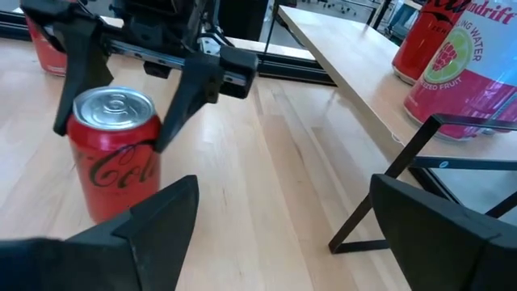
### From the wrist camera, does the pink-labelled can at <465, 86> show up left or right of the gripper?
right

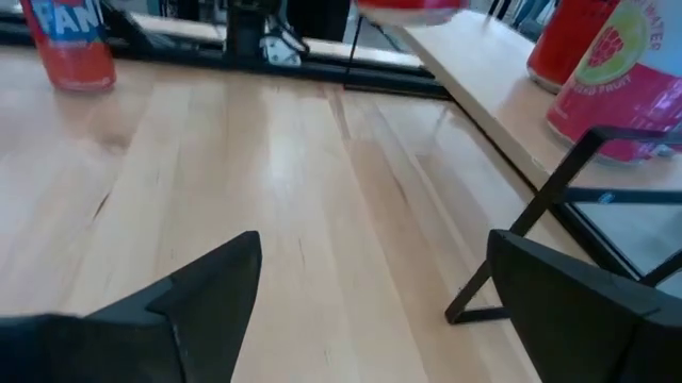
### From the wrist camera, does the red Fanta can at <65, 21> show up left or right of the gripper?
left

